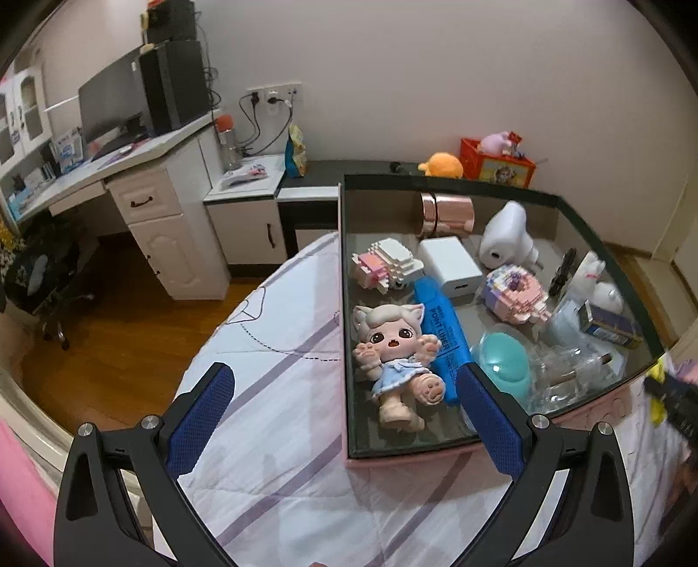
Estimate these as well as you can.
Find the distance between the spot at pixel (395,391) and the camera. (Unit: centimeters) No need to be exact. roughly 13 cm
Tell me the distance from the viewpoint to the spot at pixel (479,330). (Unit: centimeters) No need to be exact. roughly 19 cm
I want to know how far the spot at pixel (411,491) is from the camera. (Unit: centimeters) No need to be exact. roughly 12 cm
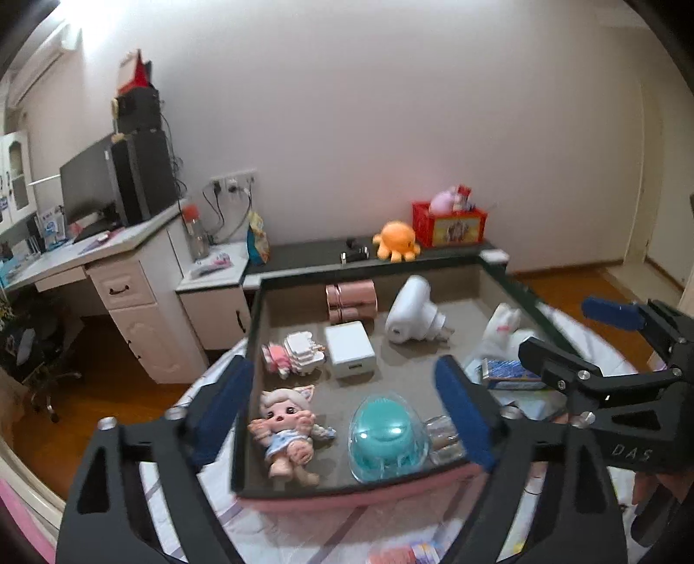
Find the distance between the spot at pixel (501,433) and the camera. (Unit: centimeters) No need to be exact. roughly 6 cm
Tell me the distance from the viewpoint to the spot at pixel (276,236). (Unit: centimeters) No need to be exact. roughly 128 cm
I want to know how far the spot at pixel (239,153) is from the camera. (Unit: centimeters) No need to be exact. roughly 105 cm
